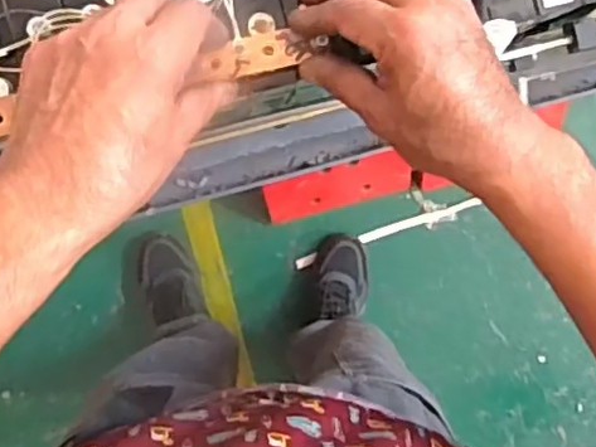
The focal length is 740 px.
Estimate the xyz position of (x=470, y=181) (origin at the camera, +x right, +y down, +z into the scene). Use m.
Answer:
(0.089, -0.022, 0.376)

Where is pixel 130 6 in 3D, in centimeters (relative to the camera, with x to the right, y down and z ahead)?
(-8.3, -10.9, 36.6)

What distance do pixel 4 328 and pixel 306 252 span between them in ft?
3.674

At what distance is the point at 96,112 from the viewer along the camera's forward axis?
344 millimetres

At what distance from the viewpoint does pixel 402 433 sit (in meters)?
0.438

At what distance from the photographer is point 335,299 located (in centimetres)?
137.0

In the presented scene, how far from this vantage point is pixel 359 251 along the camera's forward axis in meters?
1.418

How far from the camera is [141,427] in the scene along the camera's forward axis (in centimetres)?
43.5

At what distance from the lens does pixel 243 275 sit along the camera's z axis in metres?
1.443

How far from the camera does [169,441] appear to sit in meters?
0.426

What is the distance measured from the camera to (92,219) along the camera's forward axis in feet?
1.134

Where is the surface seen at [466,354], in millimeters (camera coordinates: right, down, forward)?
(340, 254, 1516)

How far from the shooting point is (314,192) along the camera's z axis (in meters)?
1.388
